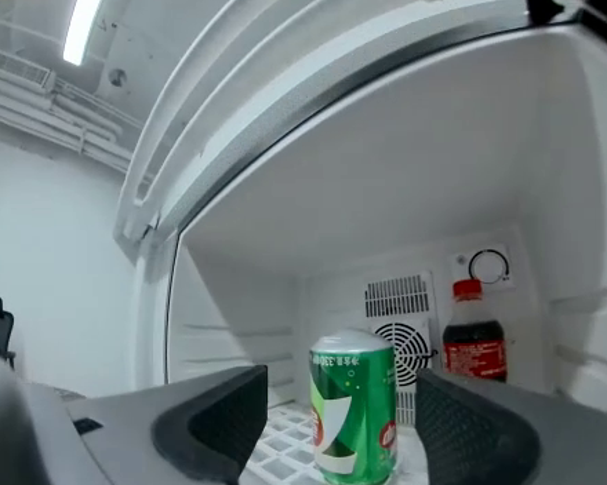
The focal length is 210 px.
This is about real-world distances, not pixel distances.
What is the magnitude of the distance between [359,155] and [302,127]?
3.8 cm

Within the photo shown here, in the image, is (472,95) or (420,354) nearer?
(472,95)

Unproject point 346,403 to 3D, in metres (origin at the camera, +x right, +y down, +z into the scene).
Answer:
(0.024, 0.100, 0.105)

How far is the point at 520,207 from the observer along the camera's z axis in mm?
134

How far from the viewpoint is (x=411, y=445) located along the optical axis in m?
0.13

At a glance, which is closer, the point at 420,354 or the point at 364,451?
the point at 364,451

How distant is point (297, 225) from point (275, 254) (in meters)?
0.07

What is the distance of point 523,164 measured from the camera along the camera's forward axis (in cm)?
9.2

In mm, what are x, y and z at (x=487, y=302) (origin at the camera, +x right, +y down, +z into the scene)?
(188, 58, 157)

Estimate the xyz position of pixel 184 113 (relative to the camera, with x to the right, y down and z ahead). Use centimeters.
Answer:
(-59.5, -63.0, 91.2)

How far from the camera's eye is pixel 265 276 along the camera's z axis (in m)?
0.32

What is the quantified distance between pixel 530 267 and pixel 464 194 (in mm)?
119

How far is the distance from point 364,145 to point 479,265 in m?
0.19

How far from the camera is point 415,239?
222 mm

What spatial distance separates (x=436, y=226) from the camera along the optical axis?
194 millimetres

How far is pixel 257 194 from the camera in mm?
169

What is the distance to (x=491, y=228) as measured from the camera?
0.18 meters

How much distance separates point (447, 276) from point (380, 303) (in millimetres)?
95

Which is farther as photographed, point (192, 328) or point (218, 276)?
point (218, 276)

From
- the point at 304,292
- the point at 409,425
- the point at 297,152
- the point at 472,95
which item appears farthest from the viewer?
the point at 304,292

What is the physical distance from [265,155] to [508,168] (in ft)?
0.56

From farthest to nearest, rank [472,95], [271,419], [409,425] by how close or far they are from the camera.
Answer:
[271,419] > [409,425] > [472,95]

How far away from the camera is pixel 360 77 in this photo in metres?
0.09
